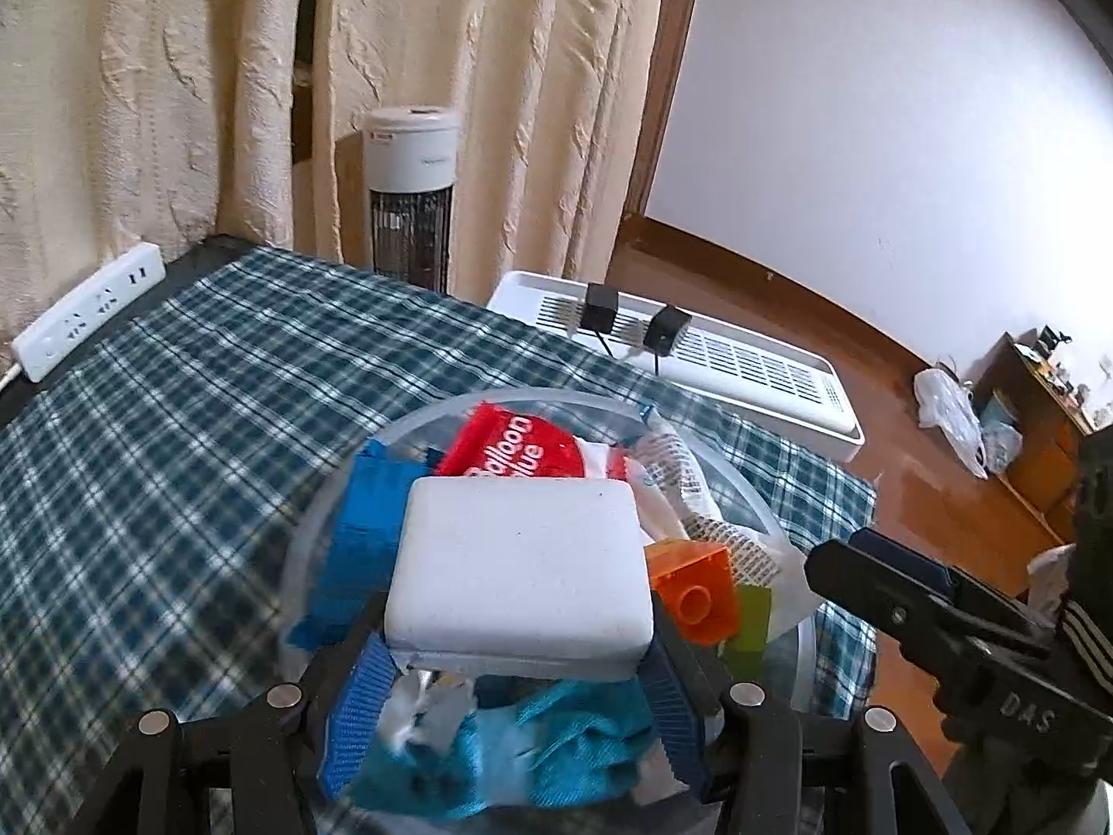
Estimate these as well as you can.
Query: What would you say the width of the white block at [517, 576] is?
a: 102 mm
b: 33 mm
c: 179 mm
d: 58 mm
Result: d
Query: Work out how far the white block at [517, 576] is from the camera's viewpoint.
a: 162 mm
b: 102 mm
Result: b
